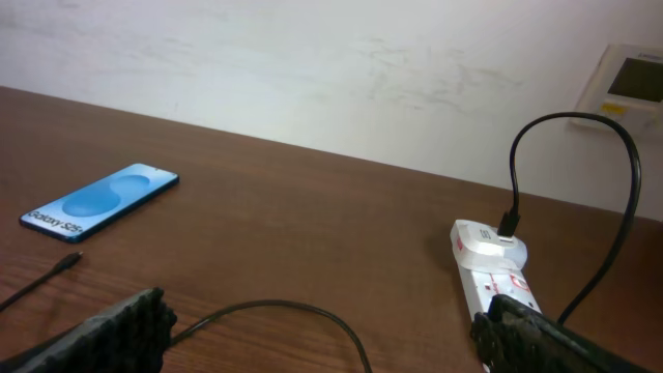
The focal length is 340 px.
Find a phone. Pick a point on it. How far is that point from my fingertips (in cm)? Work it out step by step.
Where the fingertips would meet: pixel (327, 309), depth ≈ 9.5 cm
Phone: pixel (73, 218), depth ≈ 35.1 cm
Ahead = object depth - fingertip depth = 35.1 - 9.5 = 25.6 cm
Right of the fingertips ≈ -26.9 cm
Down from the fingertips ≈ -0.1 cm
Total distance = √(ahead² + right² + down²) = √(25.6² + (-26.9)² + (-0.1)²) = 37.1 cm
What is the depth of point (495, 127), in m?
0.57
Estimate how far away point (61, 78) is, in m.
0.64
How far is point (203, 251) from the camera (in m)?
0.35
